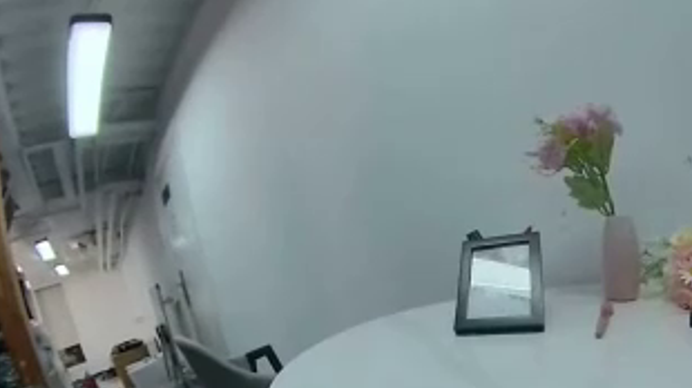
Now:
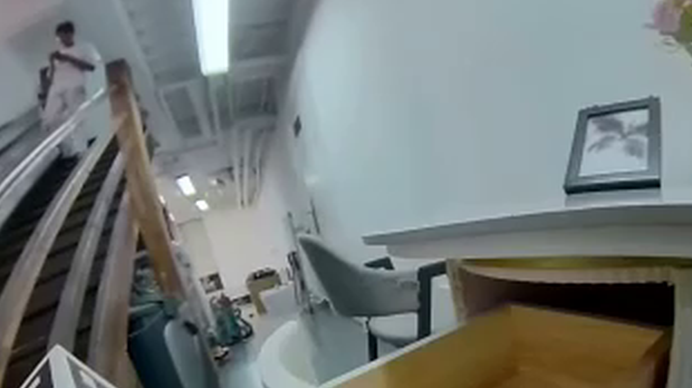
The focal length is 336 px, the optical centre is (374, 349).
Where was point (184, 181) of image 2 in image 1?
[43, 246]
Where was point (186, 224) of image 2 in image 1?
[44, 291]
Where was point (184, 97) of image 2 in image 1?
[48, 158]
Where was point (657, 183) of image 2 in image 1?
[541, 328]
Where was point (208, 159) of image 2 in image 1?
[70, 222]
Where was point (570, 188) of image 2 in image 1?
[459, 330]
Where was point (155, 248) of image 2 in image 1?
[12, 332]
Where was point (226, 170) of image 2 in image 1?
[88, 233]
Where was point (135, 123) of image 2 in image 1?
out of view
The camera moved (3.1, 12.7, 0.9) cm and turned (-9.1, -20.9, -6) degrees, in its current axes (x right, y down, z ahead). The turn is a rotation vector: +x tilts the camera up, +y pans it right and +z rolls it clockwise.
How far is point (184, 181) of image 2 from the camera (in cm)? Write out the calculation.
Match in image 1: (43, 246)
Lens distortion: too large to triangulate
Estimated depth ≈ 394.6 cm
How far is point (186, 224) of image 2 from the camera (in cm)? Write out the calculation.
Match in image 1: (44, 291)
Lens distortion: too large to triangulate
Estimated depth ≈ 410.6 cm
